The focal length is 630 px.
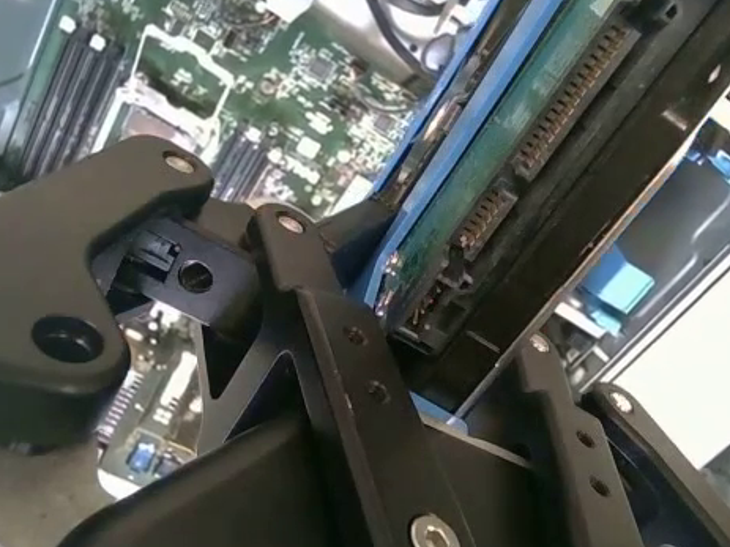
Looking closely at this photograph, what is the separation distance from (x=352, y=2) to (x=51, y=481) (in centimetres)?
42.0

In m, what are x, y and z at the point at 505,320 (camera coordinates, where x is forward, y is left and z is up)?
(0.117, -0.026, -0.009)

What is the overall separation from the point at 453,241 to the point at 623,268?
26.8 cm

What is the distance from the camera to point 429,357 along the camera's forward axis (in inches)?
4.81

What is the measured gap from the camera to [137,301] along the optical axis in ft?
0.35

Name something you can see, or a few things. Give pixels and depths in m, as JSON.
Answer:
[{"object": "disk", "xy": [557, 150], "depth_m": 0.107}]

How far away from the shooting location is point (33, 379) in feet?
0.21

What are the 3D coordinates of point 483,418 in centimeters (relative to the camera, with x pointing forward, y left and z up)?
(12.1, -2.3, -2.8)

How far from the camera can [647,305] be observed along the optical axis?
367 mm

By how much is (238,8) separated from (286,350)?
0.39 m

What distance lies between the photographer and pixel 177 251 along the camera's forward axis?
0.11 meters

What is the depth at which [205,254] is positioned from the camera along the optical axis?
0.11 metres

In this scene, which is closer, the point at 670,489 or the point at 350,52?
the point at 670,489

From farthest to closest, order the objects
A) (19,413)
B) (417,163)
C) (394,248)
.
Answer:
(417,163)
(394,248)
(19,413)

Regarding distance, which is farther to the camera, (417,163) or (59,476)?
(417,163)

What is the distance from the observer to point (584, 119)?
105mm

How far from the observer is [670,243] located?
14.81 inches

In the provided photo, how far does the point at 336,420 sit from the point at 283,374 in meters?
0.02
